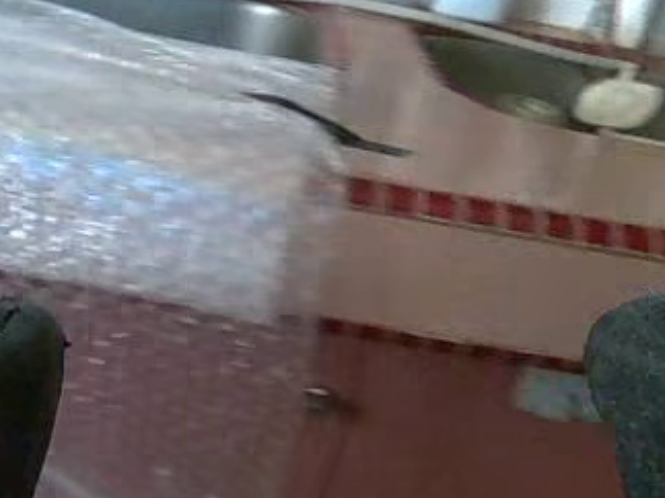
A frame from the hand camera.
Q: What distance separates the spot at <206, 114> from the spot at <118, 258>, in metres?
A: ~0.086 metres
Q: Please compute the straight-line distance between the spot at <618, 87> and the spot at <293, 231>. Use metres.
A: ~0.595 metres
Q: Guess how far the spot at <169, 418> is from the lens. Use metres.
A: ~0.407 metres
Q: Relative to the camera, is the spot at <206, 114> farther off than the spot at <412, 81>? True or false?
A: false
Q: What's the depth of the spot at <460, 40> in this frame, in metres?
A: ~0.825 metres
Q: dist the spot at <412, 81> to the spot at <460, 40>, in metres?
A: ~0.248 metres
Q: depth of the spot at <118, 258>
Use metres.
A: ~0.366 metres
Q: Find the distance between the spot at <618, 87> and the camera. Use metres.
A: ~0.862 metres
